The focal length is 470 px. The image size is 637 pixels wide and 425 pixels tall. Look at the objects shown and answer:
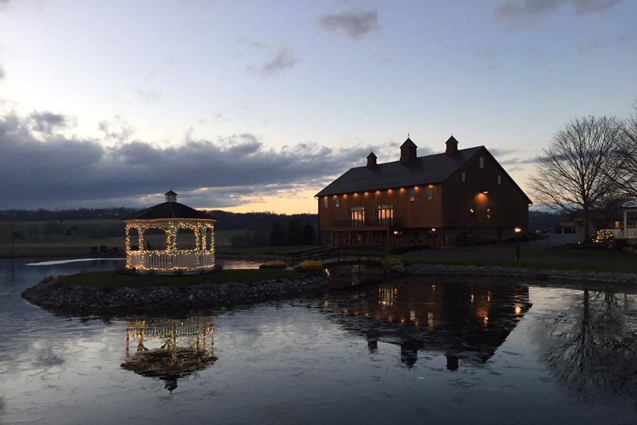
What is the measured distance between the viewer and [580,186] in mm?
48719

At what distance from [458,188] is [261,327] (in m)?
41.3

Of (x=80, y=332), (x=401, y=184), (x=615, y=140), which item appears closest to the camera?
(x=80, y=332)

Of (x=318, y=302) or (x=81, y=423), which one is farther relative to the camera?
(x=318, y=302)

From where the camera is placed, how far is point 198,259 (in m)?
29.8

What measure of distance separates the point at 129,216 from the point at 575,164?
4390cm

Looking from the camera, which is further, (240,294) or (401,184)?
(401,184)

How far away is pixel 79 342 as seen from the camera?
52.5ft

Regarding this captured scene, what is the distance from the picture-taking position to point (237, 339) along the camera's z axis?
1639cm

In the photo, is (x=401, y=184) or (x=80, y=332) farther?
(x=401, y=184)

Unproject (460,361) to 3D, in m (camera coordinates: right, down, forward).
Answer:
(4.04, 4.25, 13.36)

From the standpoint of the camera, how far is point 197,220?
2952 cm

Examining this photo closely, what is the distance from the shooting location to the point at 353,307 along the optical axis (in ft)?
77.2

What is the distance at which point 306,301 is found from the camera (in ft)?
84.6

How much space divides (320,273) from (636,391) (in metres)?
24.8

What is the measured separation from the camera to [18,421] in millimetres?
9305

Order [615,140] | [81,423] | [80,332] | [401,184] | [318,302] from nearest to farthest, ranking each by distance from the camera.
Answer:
[81,423], [80,332], [318,302], [615,140], [401,184]

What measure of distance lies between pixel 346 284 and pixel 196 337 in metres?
18.9

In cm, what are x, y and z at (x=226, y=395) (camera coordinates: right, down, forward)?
(-210, 419, 1072)

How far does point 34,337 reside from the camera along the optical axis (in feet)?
54.8

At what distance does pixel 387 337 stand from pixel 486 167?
46810mm

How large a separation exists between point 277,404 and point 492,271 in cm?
3131

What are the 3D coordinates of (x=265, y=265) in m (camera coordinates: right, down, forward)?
(-4.18, 4.12, 36.59)
